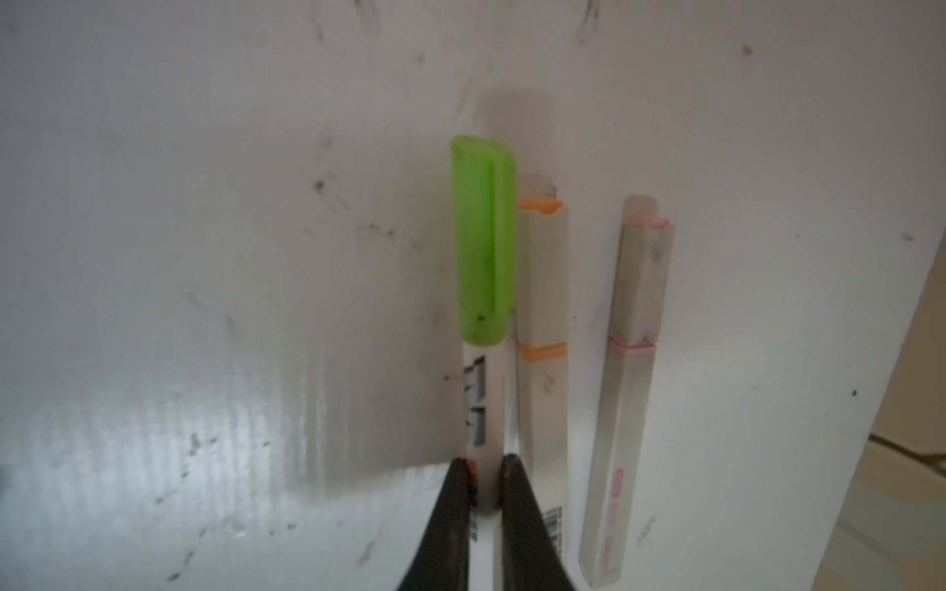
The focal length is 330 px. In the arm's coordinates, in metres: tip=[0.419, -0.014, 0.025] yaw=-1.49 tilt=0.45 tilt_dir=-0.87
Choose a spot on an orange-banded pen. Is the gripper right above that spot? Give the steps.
Orange-banded pen: at (542, 409)
Going straight down, the gripper lands at: (470, 454)
Error right in the picture ≈ 0.021 m
Error up in the picture ≈ 0.014 m
Picture right, in the arm's axes = (cos(yaw), sin(yaw)) = (cos(-1.49), sin(-1.49)) = (0.081, -0.997)
Picture up, in the arm's axes = (-sin(yaw), cos(yaw)) = (0.997, 0.081)
Move = error right × picture right + error up × picture up = 0.021 × (0.081, -0.997) + 0.014 × (0.997, 0.081) = (0.016, -0.020) m
Target = tip + move = (0.419, -0.014) + (0.016, -0.020) = (0.435, -0.034) m
Length of the move = √(0.016² + (-0.020)²) = 0.026 m
Lined up (within 0.02 m)? 0.026 ≥ 0.02, so no
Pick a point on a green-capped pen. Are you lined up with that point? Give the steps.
Green-capped pen: at (481, 399)
Going straight down, the gripper lands at: (470, 454)
Error right in the picture ≈ -0.003 m
Error up in the picture ≈ 0.027 m
Picture right, in the arm's axes = (cos(yaw), sin(yaw)) = (cos(-1.49), sin(-1.49)) = (0.081, -0.997)
Picture up, in the arm's axes = (-sin(yaw), cos(yaw)) = (0.997, 0.081)
Move = error right × picture right + error up × picture up = -0.003 × (0.081, -0.997) + 0.027 × (0.997, 0.081) = (0.027, 0.005) m
Target = tip + move = (0.419, -0.014) + (0.027, 0.005) = (0.446, -0.009) m
Length of the move = √(0.027² + 0.005²) = 0.027 m
Lined up (within 0.02 m)? 0.027 ≥ 0.02, so no
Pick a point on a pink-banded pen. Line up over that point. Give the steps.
Pink-banded pen: at (622, 409)
Going straight down, the gripper lands at: (470, 454)
Error right in the picture ≈ 0.052 m
Error up in the picture ≈ 0.007 m
Picture right, in the arm's axes = (cos(yaw), sin(yaw)) = (cos(-1.49), sin(-1.49)) = (0.081, -0.997)
Picture up, in the arm's axes = (-sin(yaw), cos(yaw)) = (0.997, 0.081)
Move = error right × picture right + error up × picture up = 0.052 × (0.081, -0.997) + 0.007 × (0.997, 0.081) = (0.011, -0.051) m
Target = tip + move = (0.419, -0.014) + (0.011, -0.051) = (0.430, -0.065) m
Length of the move = √(0.011² + (-0.051)²) = 0.052 m
Lined up before moving (within 0.02 m)? 0.052 ≥ 0.02, so no
